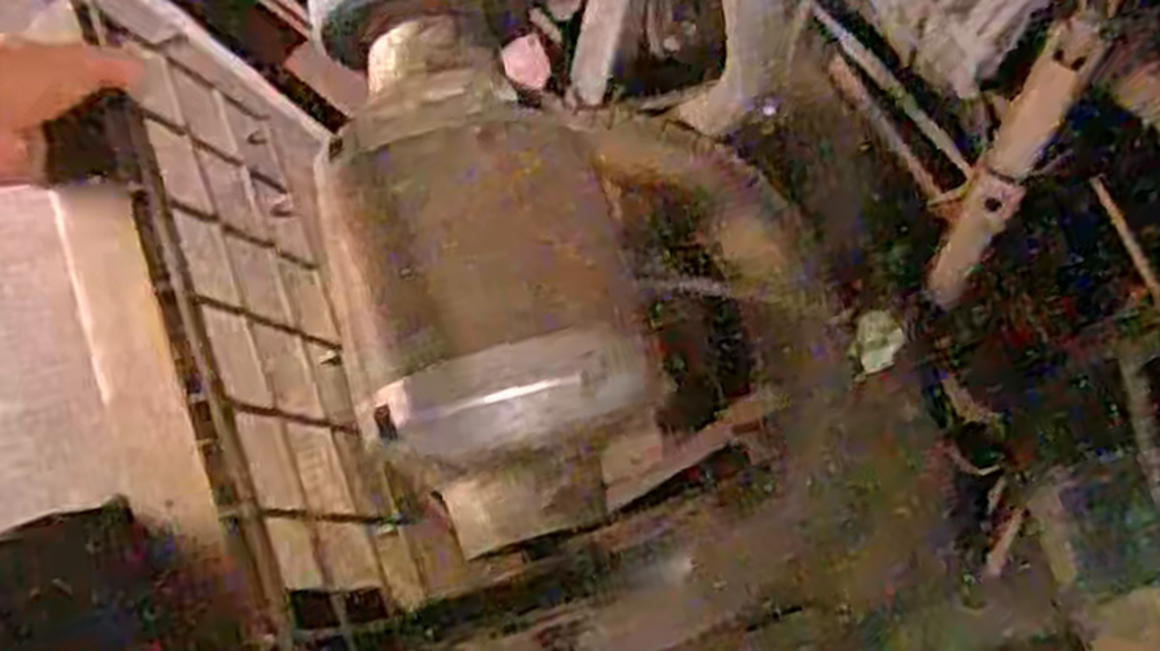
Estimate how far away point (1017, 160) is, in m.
1.073
